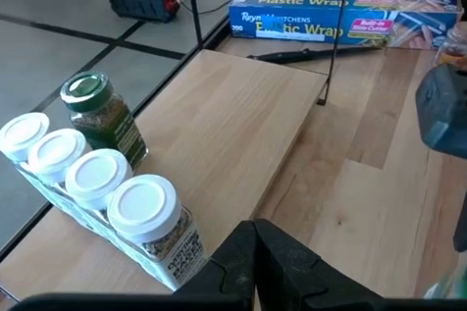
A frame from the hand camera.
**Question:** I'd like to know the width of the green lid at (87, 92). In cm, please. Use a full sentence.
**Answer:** Edge to edge, the green lid at (87, 92) spans 4.3 cm.

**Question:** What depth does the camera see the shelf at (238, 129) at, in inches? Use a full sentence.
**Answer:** The shelf at (238, 129) sits 14.8 in from the camera.

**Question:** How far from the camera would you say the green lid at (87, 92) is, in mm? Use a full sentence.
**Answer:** In this image, the depth of the green lid at (87, 92) is roughly 276 mm.

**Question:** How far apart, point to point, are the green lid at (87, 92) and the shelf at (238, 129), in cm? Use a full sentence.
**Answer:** The distance of the green lid at (87, 92) from the shelf at (238, 129) is about 17.1 cm.

